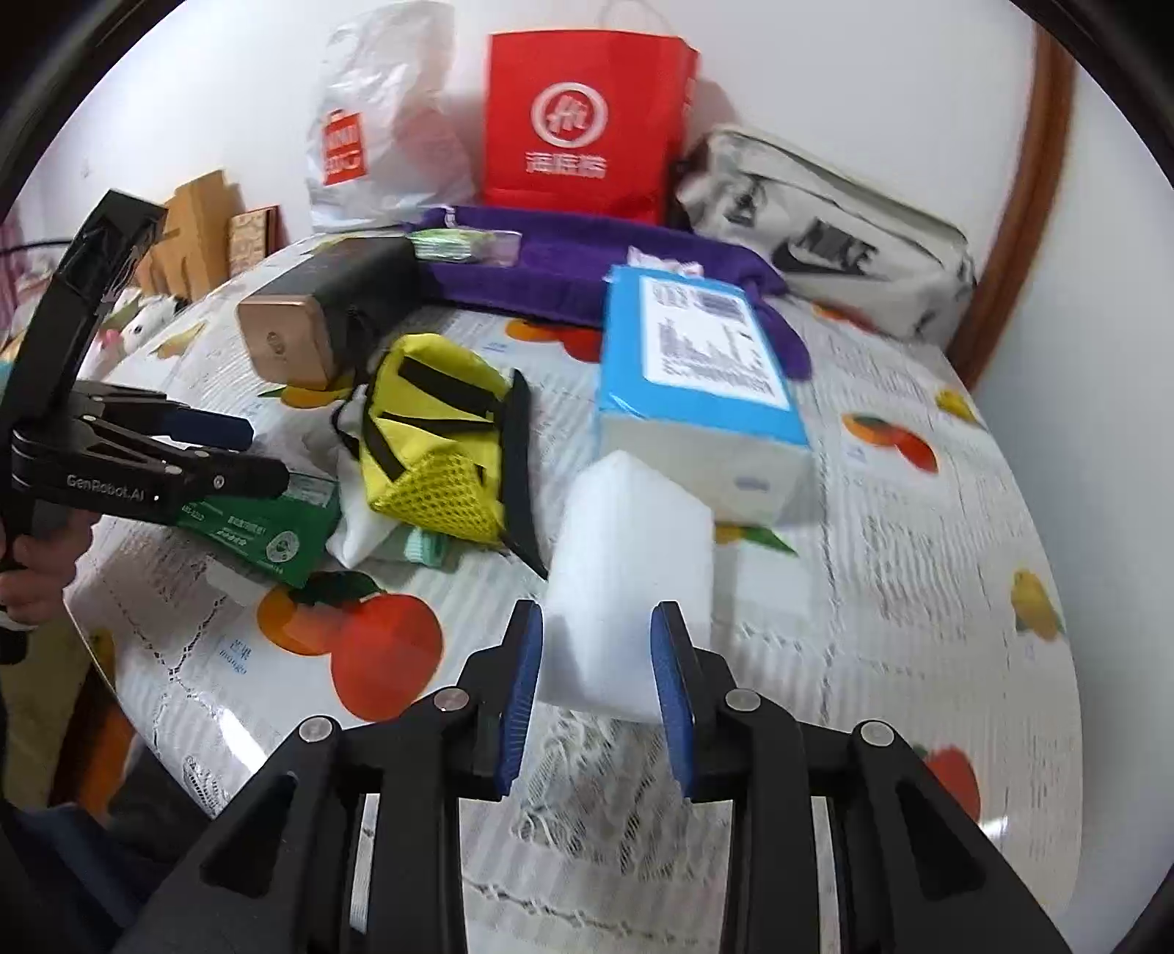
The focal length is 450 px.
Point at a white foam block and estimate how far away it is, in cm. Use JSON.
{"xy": [633, 544], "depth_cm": 13.3}
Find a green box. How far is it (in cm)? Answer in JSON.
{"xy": [283, 534], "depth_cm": 16.7}
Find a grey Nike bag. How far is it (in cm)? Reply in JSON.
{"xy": [853, 249], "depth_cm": 37.9}
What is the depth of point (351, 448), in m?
0.161
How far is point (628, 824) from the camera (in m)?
0.120
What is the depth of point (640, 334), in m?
0.202
